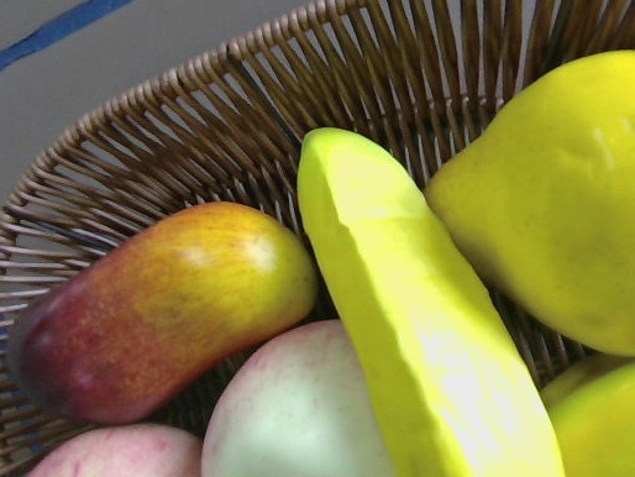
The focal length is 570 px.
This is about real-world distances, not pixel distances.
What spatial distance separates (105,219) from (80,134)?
41mm

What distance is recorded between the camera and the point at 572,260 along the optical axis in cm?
12.7

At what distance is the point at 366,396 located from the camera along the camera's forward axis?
0.510 ft

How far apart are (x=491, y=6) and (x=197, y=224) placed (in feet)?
0.369

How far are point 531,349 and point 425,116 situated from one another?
9.0 centimetres

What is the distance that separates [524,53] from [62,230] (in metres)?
0.183

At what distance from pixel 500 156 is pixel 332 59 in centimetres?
7.0

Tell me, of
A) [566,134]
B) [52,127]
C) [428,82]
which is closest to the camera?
[566,134]

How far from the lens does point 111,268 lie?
189mm

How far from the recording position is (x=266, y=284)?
18.3 centimetres

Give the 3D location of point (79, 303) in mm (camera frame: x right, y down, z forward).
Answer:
(-78, 21, 193)

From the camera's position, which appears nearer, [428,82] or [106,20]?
[428,82]

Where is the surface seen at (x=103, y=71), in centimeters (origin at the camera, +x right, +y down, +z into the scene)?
(-9.4, -7.4, 25.5)

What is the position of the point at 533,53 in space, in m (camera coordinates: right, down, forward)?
(0.067, -0.057, 0.173)

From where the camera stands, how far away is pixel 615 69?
12.9cm

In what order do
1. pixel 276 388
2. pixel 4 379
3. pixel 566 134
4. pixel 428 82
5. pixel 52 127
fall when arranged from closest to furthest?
pixel 566 134 → pixel 276 388 → pixel 428 82 → pixel 4 379 → pixel 52 127

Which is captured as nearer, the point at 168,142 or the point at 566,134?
the point at 566,134

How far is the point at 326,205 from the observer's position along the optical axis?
164mm

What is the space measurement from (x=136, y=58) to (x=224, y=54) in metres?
0.084

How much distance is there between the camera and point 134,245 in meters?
0.190

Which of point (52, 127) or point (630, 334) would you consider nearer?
point (630, 334)

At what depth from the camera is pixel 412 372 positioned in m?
0.132

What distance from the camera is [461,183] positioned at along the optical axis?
16.1cm
